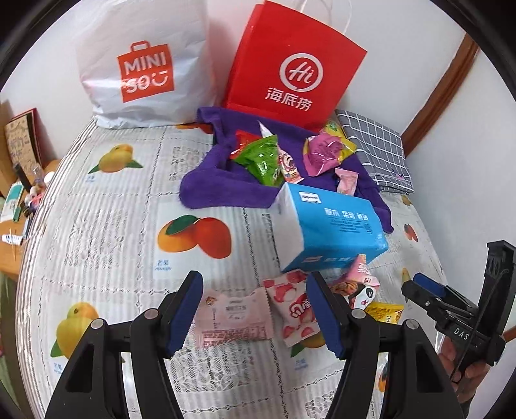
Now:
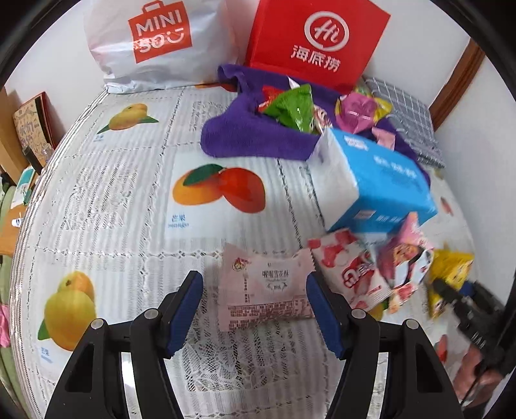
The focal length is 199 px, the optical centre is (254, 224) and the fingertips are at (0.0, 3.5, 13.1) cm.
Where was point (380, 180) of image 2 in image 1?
[328, 230]
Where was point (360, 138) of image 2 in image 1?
[317, 187]
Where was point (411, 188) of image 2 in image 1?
[361, 231]
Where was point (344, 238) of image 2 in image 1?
[295, 278]
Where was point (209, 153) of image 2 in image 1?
[186, 205]
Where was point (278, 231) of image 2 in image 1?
[241, 273]
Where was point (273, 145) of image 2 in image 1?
[240, 198]
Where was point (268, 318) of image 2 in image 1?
[231, 339]
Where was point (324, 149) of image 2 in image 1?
[282, 203]
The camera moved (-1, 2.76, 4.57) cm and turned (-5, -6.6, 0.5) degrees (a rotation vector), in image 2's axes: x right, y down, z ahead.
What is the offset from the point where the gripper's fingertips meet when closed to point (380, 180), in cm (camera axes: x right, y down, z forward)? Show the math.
Match in image 1: (328, 230)
Lens distortion: too large to triangulate
Depth by eye ≈ 14.3 cm
Right of the camera ≈ 10.9 cm
Down from the camera ≈ -3.8 cm
Offset = (right, down, depth) - fingertips = (10.9, -3.8, 14.3) - (0.0, 3.5, 13.1) = (10.9, -7.3, 1.2) cm
Is that point where the fingertips would close? no
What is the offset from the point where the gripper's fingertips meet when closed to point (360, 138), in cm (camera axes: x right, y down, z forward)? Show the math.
Match in image 1: (317, 187)
Lens distortion: too large to triangulate
Depth by eye ≈ 16.9 cm
Right of the camera ≈ 10.9 cm
Down from the camera ≈ -8.8 cm
Offset = (right, down, depth) - fingertips = (10.9, -8.8, 16.9) - (0.0, 3.5, 13.1) = (10.9, -12.3, 3.8) cm
Is that point where the fingertips would close? no
